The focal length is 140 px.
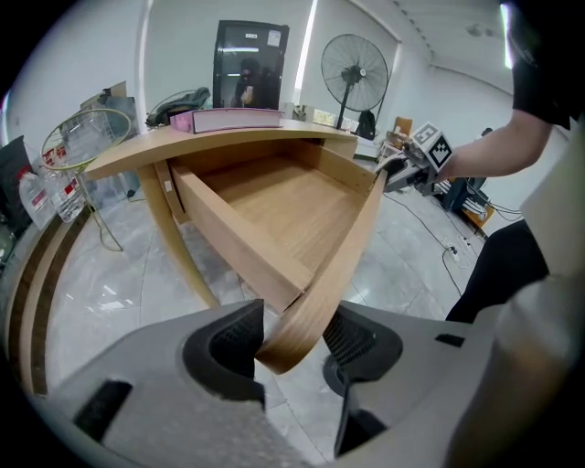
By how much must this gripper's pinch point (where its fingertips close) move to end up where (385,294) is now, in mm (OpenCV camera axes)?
(395, 217, 390)

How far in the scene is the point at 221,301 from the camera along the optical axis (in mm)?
407

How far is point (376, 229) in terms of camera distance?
0.804 meters

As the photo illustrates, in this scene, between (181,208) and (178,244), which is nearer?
(181,208)

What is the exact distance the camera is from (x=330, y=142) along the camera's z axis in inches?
14.24

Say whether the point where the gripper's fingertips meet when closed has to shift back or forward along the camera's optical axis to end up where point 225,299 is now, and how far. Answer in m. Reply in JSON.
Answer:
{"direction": "forward", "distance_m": 0.303}

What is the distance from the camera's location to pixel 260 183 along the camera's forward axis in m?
0.272

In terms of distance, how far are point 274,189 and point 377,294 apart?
577 millimetres

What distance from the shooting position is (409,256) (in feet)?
2.236

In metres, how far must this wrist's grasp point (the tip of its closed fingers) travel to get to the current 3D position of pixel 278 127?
0.270

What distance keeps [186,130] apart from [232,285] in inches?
18.17

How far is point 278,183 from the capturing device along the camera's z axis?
0.939 feet

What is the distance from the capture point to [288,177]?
0.311 meters

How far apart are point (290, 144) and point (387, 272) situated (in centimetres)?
69.2

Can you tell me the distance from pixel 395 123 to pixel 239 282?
11.343 feet

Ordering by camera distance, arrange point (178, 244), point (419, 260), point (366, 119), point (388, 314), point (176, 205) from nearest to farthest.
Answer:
point (388, 314) < point (176, 205) < point (178, 244) < point (419, 260) < point (366, 119)

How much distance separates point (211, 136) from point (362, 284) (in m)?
0.649

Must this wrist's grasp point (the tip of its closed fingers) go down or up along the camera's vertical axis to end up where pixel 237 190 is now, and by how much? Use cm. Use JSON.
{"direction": "up", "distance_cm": 13.2}

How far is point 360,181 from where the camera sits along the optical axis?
32.8 centimetres

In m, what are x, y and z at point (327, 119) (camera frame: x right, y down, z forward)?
(0.542, -1.733, 1.715)

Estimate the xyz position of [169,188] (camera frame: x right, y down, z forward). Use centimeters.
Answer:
(-17.4, -6.3, 15.2)

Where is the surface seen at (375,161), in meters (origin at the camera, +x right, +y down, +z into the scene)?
(1.724, -1.484, 2.418)

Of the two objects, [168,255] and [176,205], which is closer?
[176,205]

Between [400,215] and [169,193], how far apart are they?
1.415 m

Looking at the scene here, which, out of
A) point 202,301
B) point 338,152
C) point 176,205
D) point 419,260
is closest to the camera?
point 176,205

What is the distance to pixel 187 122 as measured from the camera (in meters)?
0.132

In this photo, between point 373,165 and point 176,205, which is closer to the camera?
point 176,205
